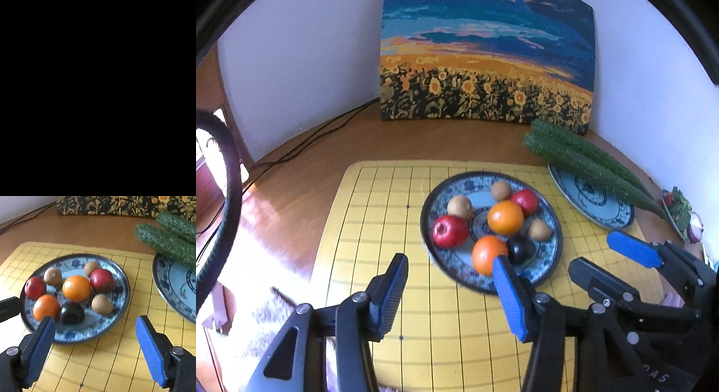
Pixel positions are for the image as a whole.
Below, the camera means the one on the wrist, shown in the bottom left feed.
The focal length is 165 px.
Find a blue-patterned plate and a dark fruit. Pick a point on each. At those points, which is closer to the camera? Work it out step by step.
Blue-patterned plate: at (118, 300), depth: about 20.0 cm
Dark fruit: at (72, 312), depth: about 17.4 cm
Compare the depths: 17.4 < 20.0
Closer to the camera: dark fruit
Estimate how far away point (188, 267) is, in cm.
19.6
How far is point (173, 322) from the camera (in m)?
0.177
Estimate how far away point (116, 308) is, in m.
0.192
